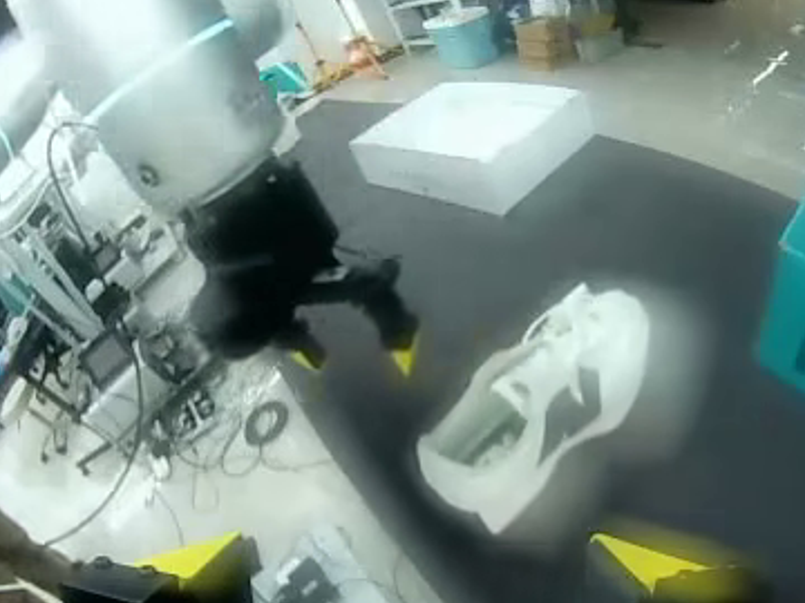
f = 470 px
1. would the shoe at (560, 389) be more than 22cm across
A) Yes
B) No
B) No
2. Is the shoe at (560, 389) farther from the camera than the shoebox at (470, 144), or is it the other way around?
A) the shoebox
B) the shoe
A) the shoebox
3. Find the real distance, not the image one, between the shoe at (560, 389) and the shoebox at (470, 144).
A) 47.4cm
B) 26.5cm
A) 47.4cm
